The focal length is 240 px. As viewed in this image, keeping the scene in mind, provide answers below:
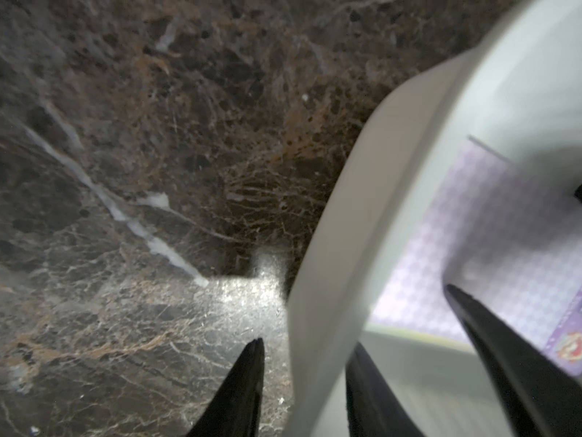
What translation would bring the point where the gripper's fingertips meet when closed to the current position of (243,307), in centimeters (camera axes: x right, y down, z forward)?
(-2.7, -0.7, 2.6)

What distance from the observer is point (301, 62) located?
9.4cm

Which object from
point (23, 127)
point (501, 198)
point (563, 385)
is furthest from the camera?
point (501, 198)

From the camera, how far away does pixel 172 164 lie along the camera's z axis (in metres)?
0.098

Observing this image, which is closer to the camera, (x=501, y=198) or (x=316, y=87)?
(x=316, y=87)

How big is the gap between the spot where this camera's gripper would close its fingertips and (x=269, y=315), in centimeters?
3.3

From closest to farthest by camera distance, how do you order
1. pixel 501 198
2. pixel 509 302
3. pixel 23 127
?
1. pixel 23 127
2. pixel 501 198
3. pixel 509 302

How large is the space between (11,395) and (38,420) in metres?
0.018

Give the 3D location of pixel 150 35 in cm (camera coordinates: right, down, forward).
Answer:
(-4.8, -5.9, 8.4)

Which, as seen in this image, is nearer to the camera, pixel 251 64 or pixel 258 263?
pixel 251 64

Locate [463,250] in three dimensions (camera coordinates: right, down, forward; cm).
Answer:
(9.1, 1.5, 12.6)

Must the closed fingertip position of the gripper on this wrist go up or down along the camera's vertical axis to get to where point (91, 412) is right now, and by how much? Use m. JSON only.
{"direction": "down", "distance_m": 0.042}

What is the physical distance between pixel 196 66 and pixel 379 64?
7.2cm

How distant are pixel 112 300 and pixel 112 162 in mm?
57

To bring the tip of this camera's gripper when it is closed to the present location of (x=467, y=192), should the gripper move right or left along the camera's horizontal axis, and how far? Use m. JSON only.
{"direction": "right", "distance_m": 0.083}

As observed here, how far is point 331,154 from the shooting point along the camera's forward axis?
0.349 ft

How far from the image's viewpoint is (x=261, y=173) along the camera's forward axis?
0.341 ft

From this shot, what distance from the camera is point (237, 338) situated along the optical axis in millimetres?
128

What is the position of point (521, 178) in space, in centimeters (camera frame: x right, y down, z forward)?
(11.4, -1.9, 11.6)

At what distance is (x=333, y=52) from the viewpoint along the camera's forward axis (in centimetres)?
9.4

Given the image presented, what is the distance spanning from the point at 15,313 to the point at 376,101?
17.3 cm

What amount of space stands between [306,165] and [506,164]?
0.322 ft

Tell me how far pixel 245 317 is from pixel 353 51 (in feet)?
0.400

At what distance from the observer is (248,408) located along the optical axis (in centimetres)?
7.4

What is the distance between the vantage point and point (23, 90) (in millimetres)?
84

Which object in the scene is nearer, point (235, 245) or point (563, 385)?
point (563, 385)

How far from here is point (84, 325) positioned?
0.113 meters
